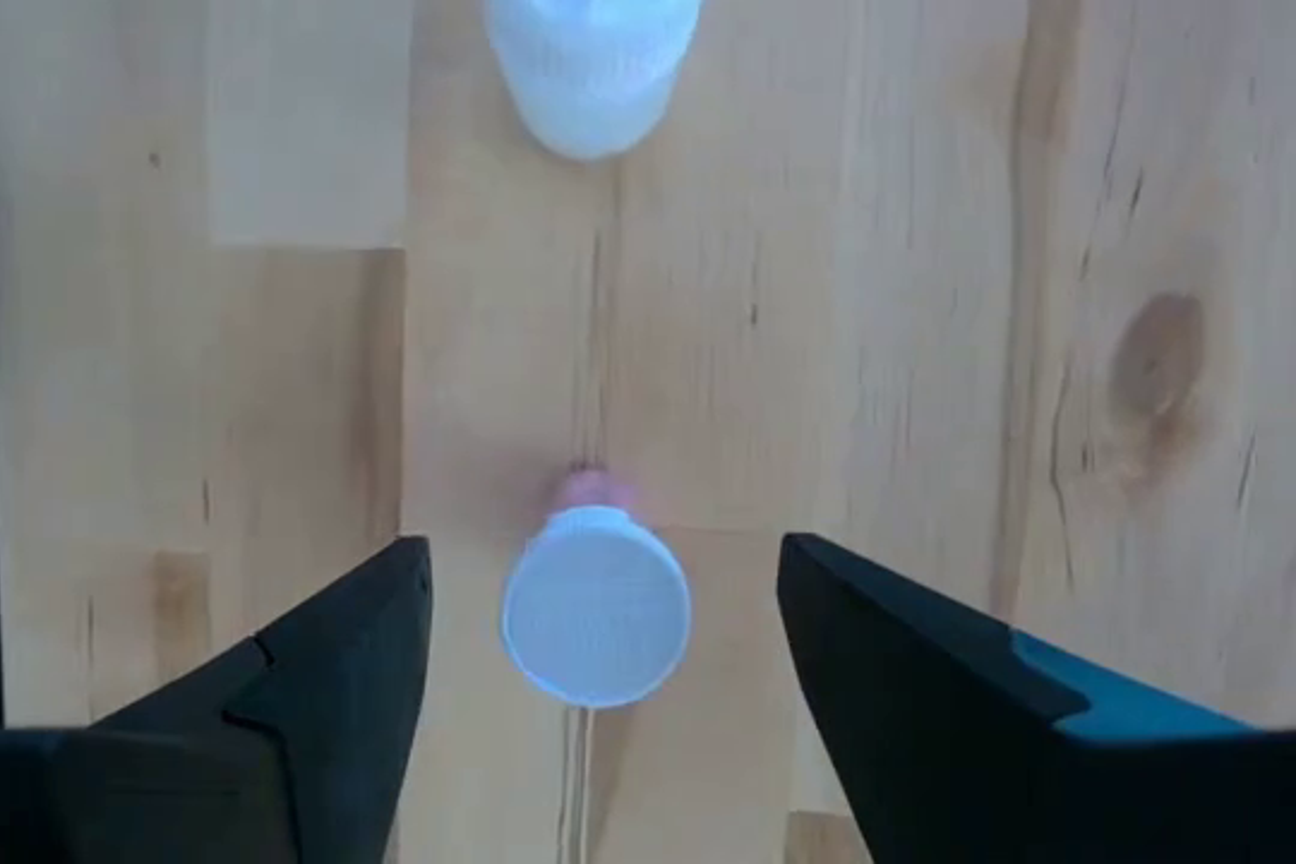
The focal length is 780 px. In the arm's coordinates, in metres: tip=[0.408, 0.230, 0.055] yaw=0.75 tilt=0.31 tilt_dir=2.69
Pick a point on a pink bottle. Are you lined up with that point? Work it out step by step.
Pink bottle: pixel (594, 615)
Spot straight below the gripper: (620, 567)
Error right in the picture: about -0.003 m
Error up in the picture: about -0.006 m
Picture right, in the arm's axes = (cos(yaw), sin(yaw)) = (cos(0.75), sin(0.75)) = (0.732, 0.682)
Picture up, in the arm's axes = (-sin(yaw), cos(yaw)) = (-0.682, 0.732)
Move = error right * picture right + error up * picture up = -0.003 * (0.732, 0.682) + (-0.006) * (-0.682, 0.732) = (0.002, -0.006) m
Target = tip + move = (0.408, 0.230) + (0.002, -0.006) = (0.410, 0.224) m
Length of the move = sqrt(0.002^2 + (-0.006)^2) = 0.006 m
Lined up (within 0.02 m)? 0.006 < 0.02, so yes
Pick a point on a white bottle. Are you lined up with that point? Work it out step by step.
White bottle: pixel (589, 61)
Spot straight below the gripper: (620, 567)
Error right in the picture: about -0.005 m
Error up in the picture: about 0.068 m
Picture right, in the arm's axes = (cos(yaw), sin(yaw)) = (cos(0.75), sin(0.75)) = (0.732, 0.682)
Picture up, in the arm's axes = (-sin(yaw), cos(yaw)) = (-0.682, 0.732)
Move = error right * picture right + error up * picture up = -0.005 * (0.732, 0.682) + 0.068 * (-0.682, 0.732) = (-0.050, 0.046) m
Target = tip + move = (0.408, 0.230) + (-0.050, 0.046) = (0.358, 0.276) m
Length of the move = sqrt((-0.050)^2 + 0.046^2) = 0.068 m
Lined up (within 0.02 m)? 0.068 >= 0.02, so no
